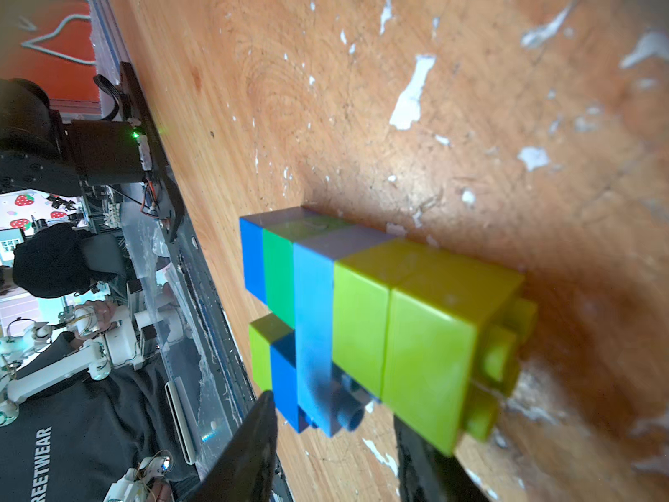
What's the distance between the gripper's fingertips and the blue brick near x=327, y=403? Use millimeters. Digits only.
5
